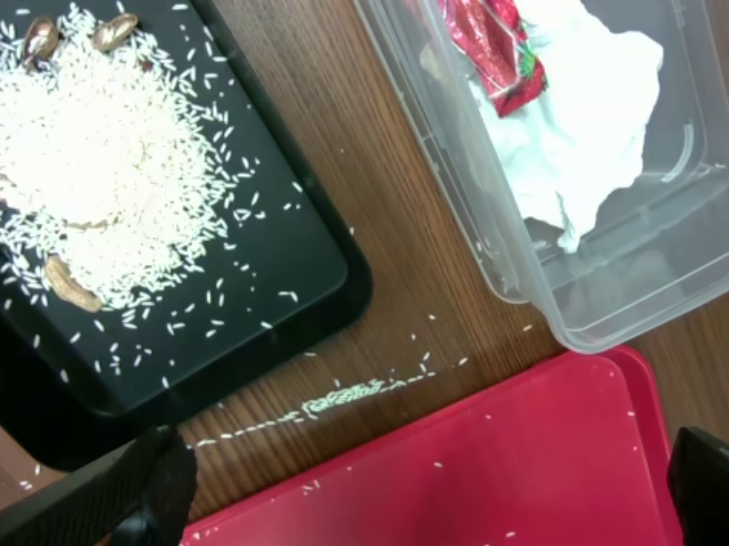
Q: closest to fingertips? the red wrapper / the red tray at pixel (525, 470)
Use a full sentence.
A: Of the two candidates, the red wrapper and the red tray at pixel (525, 470), the one nearest the TCP is the red wrapper.
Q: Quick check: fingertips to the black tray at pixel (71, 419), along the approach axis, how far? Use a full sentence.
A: The gripper's remaining advance to be level with the black tray at pixel (71, 419) is 133 millimeters.
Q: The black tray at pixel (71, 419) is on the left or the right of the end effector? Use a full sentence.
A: To reach the black tray at pixel (71, 419), the hand has to go left.
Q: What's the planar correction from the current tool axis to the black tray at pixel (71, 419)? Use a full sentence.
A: Aligning the claw with the black tray at pixel (71, 419) in the gripper's own frame takes 194 millimeters left and 114 millimeters down.
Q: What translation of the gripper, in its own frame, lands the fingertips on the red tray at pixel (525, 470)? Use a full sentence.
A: In gripper coordinates, the offset from the fingertips to the red tray at pixel (525, 470) is 67 millimeters right, 207 millimeters down and 186 millimeters forward.
